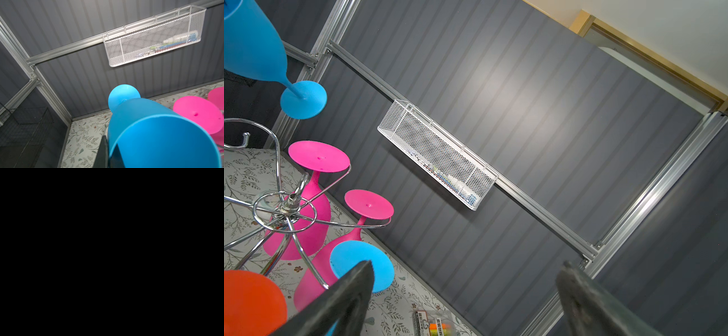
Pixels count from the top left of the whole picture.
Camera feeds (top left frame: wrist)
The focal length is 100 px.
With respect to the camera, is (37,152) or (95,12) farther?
(95,12)

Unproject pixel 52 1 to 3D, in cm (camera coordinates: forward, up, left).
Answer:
(41.2, 32.4, 24.7)

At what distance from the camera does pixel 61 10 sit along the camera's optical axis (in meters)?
0.431

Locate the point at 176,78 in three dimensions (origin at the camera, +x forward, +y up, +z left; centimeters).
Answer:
(68.9, 3.4, -42.5)

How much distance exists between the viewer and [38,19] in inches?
17.38

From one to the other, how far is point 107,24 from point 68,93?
46.2 cm

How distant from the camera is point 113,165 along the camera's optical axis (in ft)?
0.203

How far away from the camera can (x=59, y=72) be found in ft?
1.914

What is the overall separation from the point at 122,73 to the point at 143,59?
0.147 meters

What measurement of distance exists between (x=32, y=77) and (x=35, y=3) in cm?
33.1

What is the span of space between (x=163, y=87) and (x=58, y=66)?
685 mm

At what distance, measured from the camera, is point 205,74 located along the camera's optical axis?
27.24 inches

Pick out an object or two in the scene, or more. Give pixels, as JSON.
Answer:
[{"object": "blue wine glass", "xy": [150, 133]}]

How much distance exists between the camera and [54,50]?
1.653 ft

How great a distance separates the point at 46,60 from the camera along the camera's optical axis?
0.539 meters

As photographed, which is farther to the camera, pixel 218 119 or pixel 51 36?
pixel 51 36

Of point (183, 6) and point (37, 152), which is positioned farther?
point (183, 6)

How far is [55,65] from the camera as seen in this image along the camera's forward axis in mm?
559
